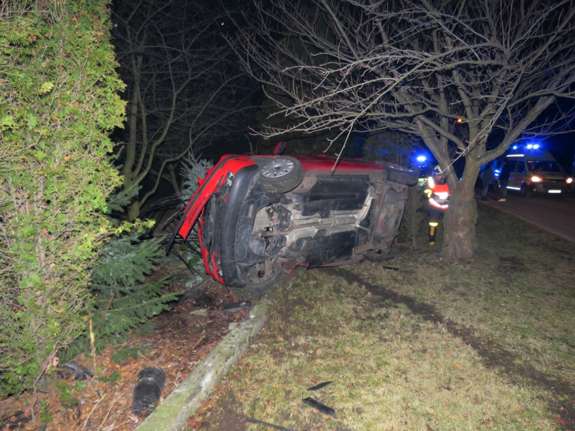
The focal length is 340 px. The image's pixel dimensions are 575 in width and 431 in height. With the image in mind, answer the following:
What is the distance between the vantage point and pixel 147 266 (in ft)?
13.2

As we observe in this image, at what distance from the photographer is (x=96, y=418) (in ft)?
9.85

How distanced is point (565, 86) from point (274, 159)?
4.38 meters

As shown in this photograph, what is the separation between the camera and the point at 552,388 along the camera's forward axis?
3.35m

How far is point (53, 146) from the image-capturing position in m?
2.95

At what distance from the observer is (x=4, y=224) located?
2.79 metres

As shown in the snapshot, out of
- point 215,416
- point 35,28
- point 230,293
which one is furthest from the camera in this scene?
point 230,293

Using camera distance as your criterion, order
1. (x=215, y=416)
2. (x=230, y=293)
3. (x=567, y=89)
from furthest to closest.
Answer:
(x=567, y=89), (x=230, y=293), (x=215, y=416)

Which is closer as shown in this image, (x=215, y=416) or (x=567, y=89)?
(x=215, y=416)

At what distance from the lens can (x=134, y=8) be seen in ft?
24.1

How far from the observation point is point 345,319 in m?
4.79

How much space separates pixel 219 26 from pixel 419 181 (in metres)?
6.96

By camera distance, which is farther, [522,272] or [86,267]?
[522,272]

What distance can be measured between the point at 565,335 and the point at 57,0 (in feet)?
21.4

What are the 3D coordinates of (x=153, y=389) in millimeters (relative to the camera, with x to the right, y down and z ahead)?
(-1296, 1682, 3310)

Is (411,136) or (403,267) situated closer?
(403,267)

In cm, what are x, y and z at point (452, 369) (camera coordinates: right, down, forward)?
(178, 166, 363)

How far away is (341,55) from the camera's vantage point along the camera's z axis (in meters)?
5.60

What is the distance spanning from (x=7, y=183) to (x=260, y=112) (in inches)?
420

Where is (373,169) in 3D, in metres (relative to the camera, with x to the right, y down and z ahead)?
(1.53, -0.80, 6.01)

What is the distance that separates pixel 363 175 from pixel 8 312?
496 centimetres

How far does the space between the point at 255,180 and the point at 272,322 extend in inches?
78.0

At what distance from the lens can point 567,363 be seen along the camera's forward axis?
3692 millimetres
